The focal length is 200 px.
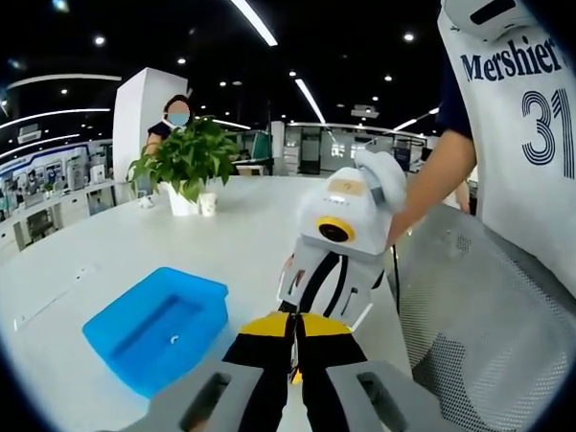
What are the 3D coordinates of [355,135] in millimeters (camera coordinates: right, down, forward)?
(1856, -2262, 5120)

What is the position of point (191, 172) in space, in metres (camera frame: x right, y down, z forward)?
(-0.301, -0.135, 0.569)

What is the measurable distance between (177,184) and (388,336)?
0.629 m

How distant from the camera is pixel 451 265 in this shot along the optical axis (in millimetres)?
205

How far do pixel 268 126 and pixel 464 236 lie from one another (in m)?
1.985

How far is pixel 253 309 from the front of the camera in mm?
257

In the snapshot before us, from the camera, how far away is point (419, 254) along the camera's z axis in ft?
0.906

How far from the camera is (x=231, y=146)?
2.146 ft

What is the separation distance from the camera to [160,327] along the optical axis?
0.197m

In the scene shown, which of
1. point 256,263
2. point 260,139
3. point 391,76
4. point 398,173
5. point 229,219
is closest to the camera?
point 398,173

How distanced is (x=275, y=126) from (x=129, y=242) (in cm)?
545.8

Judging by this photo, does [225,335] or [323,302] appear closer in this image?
[225,335]

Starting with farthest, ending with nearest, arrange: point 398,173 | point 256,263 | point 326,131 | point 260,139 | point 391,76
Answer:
point 326,131 > point 391,76 > point 260,139 > point 256,263 > point 398,173

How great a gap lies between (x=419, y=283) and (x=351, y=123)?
5.794 metres

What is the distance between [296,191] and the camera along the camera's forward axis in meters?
1.112

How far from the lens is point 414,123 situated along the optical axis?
4458 mm

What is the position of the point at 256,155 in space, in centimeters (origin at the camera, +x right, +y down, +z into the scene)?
(-29.2, -55.7, 179.2)

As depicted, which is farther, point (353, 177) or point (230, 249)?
point (230, 249)

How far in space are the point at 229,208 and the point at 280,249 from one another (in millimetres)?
388

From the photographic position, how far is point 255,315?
0.810ft

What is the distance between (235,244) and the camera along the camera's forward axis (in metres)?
0.457

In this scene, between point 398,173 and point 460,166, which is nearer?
point 398,173

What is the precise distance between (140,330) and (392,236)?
1.113 ft
